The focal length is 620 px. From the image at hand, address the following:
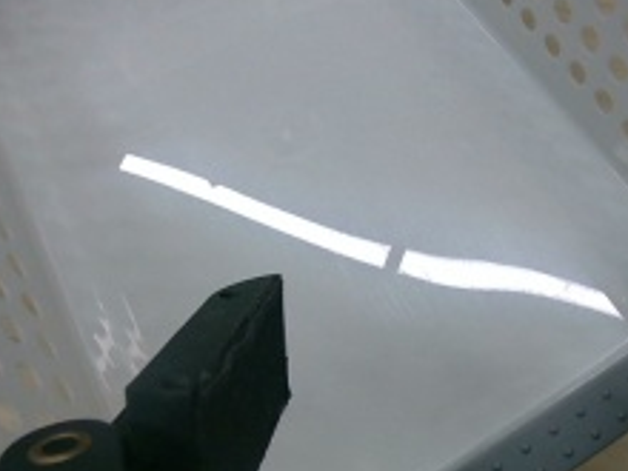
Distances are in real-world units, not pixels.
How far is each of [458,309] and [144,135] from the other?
140 millimetres

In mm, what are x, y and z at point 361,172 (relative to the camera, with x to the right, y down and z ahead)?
(18, -23, 234)

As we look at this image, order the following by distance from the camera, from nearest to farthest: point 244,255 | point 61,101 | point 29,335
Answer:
point 29,335, point 244,255, point 61,101

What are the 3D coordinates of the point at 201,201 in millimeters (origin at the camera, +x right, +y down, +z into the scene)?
(-40, -12, 239)

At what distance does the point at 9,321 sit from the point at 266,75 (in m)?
0.133

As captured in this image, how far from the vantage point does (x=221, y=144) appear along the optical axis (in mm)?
250

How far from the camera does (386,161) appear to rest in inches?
9.24

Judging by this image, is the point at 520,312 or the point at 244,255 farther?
the point at 244,255

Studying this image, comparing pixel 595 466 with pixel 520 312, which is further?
pixel 520 312

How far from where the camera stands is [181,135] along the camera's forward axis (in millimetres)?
255

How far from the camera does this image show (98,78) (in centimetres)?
27.5

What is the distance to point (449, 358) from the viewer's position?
0.196 metres

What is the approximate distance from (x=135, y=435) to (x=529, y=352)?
0.500 ft

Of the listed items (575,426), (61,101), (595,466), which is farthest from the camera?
(61,101)

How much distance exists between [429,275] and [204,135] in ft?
0.345

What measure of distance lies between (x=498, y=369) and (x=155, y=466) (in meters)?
0.145

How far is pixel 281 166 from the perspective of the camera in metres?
0.241

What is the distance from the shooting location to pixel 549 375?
0.616 feet

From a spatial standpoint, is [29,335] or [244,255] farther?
[244,255]

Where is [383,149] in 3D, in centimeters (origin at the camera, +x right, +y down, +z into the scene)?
(2.7, -3.2, 23.7)

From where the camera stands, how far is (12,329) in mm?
189

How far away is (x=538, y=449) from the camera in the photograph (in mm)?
104

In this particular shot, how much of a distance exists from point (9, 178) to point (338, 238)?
127 mm
